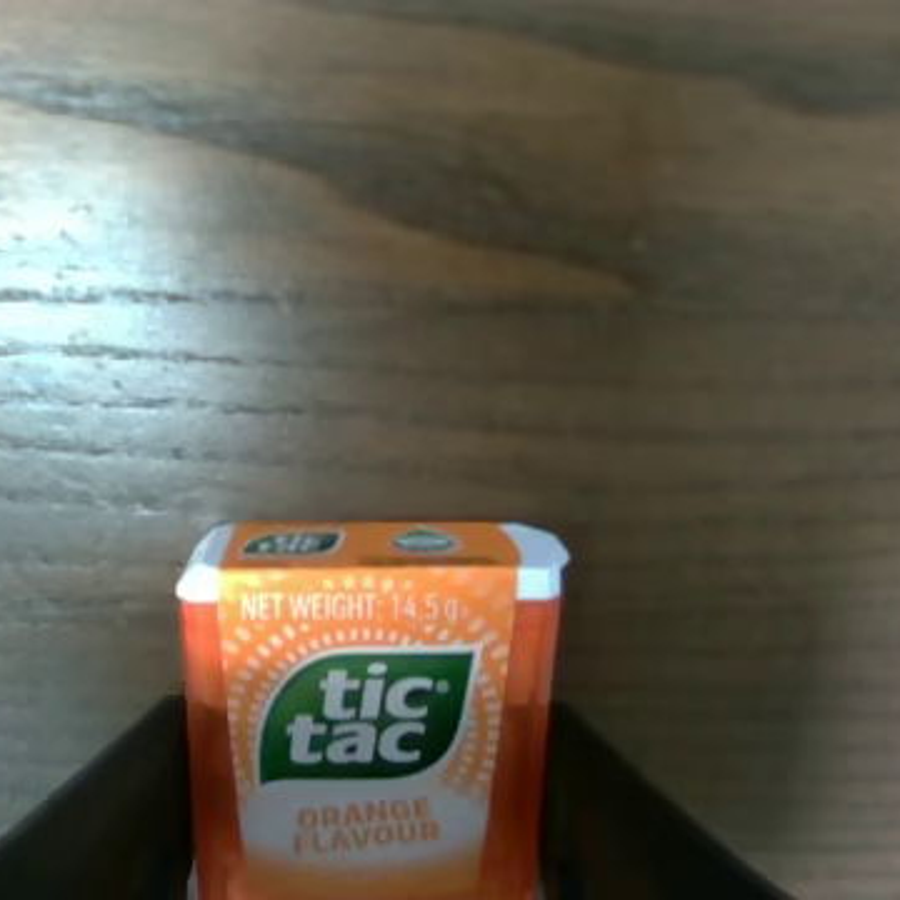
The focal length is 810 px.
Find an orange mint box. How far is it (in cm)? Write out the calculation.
Pixel: (371, 626)
Edge pixels: (191, 711), (546, 711)
Apparent size = 546 - 191 = 355 px
Real size: about 3.7 cm
Distance from the camera = focal length * real size / apparent size = 810 * 3.7 / 355 = 8.4 cm
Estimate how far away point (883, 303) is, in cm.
9.5
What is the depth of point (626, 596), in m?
0.101
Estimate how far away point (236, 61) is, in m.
0.084
